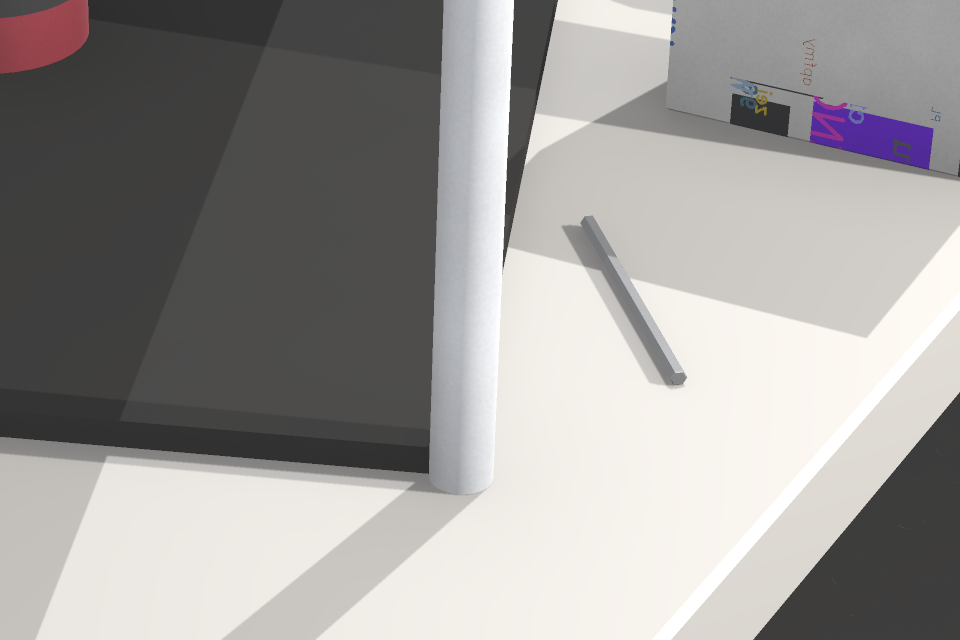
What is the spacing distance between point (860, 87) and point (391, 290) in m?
0.141

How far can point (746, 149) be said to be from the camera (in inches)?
30.12

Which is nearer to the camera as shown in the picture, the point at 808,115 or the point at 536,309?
the point at 536,309

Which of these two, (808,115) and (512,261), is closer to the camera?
(512,261)

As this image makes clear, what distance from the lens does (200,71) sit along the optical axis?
77.7 centimetres

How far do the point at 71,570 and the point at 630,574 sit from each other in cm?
10.8

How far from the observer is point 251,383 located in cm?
64.9

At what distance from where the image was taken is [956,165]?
75.4 centimetres

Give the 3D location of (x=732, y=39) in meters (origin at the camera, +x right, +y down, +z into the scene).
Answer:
(0.062, -0.069, 0.765)

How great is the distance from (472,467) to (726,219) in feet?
0.442

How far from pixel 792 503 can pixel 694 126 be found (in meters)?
0.165

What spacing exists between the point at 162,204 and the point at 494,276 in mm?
136

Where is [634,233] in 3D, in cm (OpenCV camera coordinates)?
(3.6, -2.0, 72.5)

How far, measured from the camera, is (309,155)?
740 mm

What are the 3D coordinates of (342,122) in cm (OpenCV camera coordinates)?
(-3.3, -4.8, 75.6)

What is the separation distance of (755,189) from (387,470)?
0.505 feet

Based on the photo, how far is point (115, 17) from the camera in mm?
803

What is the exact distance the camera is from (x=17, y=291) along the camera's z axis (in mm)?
679

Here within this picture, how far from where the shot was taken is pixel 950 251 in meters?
0.723

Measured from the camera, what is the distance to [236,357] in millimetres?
658
